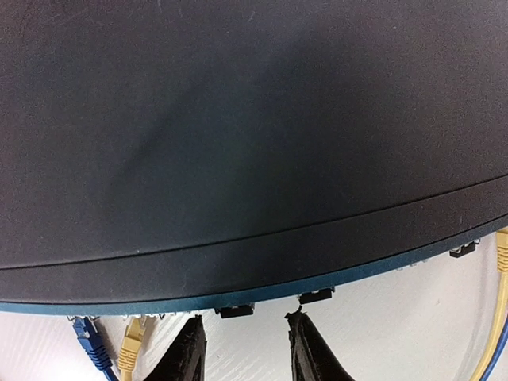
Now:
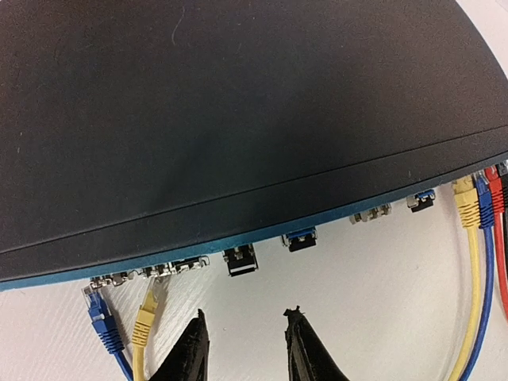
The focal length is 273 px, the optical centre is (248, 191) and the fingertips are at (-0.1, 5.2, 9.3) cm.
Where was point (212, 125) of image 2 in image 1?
[205, 135]
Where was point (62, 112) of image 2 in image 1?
[21, 107]
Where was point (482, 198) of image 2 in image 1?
out of view
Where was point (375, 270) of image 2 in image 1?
[393, 305]
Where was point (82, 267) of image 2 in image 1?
[54, 303]
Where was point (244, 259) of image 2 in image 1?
[240, 309]
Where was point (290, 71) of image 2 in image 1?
[308, 59]
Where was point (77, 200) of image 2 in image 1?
[41, 224]
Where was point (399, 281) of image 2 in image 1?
[416, 317]
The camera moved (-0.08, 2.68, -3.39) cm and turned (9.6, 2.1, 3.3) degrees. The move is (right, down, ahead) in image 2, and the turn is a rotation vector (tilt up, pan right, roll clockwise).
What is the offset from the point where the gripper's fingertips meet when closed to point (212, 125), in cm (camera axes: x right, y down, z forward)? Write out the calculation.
Match in image 1: (205, 135)
Lens distortion: small
With the camera's turn undone = (205, 135) rotated by (-9.6, -2.1, -3.3) degrees = (194, 184)
Shift in y = 184 - 125 = 59 px
Pixels from centre = 184 - 191 = -7 px
Depth = (focal length * move down - pixels from centre * move ahead) / shift = (273 * 2.68 - (-7) * (-3.39)) / 59 = (731.64 - 23.73) / 59 = 707.91 / 59 = 12.0 cm
Right of the camera = (x - centre x) * depth / focal length = (212 - 248) * 12.0 / 273 = -1.6 cm
Down from the camera = (y - centre y) * depth / focal length = (125 - 191) * 12.0 / 273 = -2.9 cm
Offset = (right, down, depth) - fingertips = (-1.6, -2.9, 12.0) - (-0.1, 5.2, 9.3) = (-1.5, -8.1, 2.7) cm
Between the fingers? no
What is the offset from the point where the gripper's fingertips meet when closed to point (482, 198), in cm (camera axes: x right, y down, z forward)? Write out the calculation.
Match in image 1: out of view, so can't triangulate
Depth by eye ≈ 12.2 cm
Right of the camera ≈ 14.1 cm
Down from the camera ≈ 0.4 cm
Offset = (right, down, depth) - fingertips = (14.1, 0.4, 12.2) - (-0.1, 5.2, 9.3) = (14.2, -4.8, 2.9) cm
Between the fingers? no
